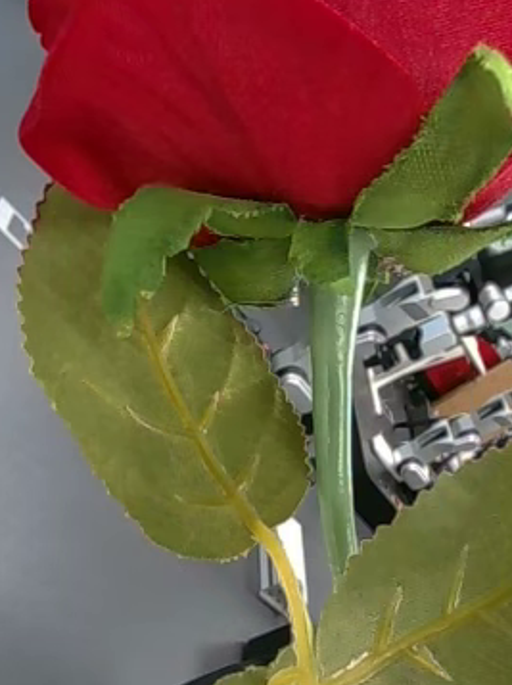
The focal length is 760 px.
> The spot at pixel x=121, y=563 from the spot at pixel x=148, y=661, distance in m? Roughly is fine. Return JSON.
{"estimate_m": 0.3}
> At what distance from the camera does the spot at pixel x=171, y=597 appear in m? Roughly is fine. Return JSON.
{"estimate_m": 2.1}
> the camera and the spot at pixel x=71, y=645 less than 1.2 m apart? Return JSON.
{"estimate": false}
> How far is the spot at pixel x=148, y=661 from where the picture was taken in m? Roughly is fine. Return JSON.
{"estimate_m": 1.9}
